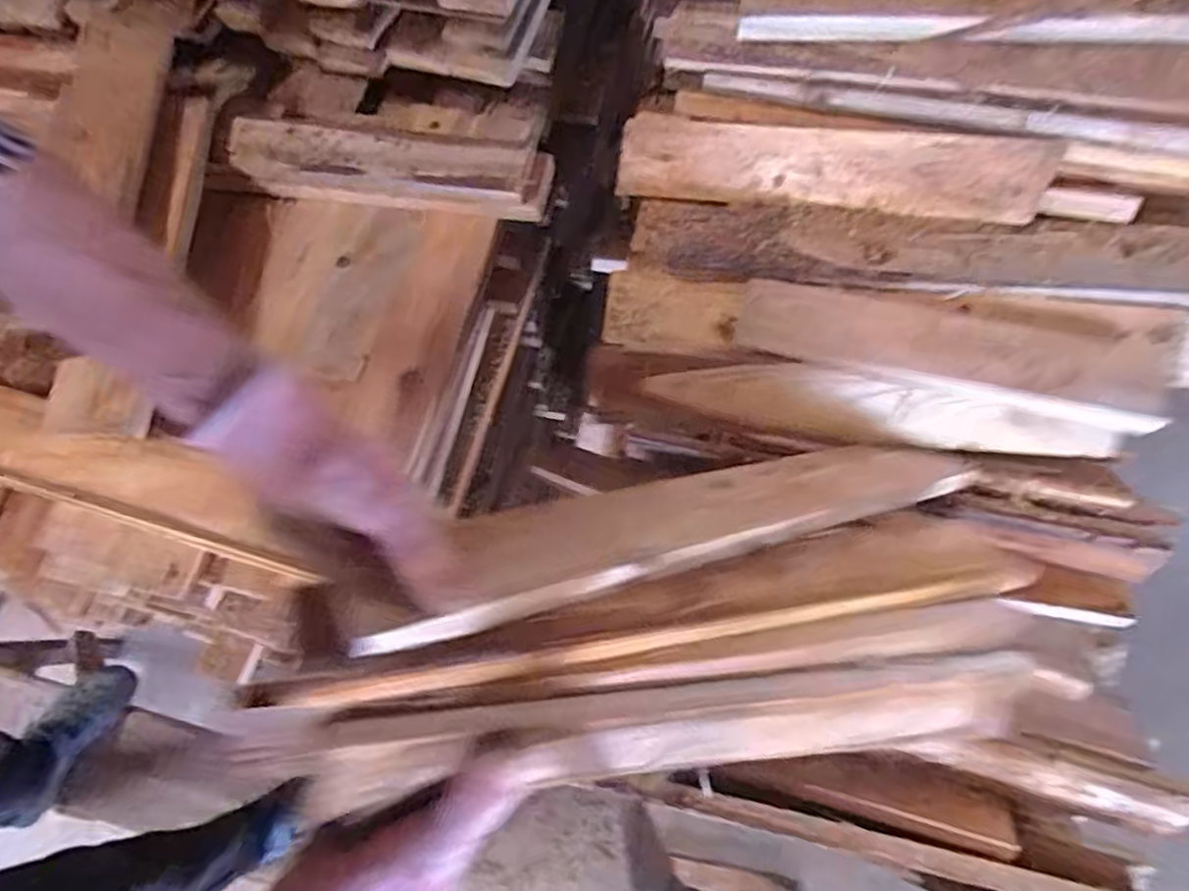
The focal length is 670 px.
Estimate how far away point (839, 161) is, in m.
0.568
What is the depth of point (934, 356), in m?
0.538
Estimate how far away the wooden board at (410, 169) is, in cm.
59.7
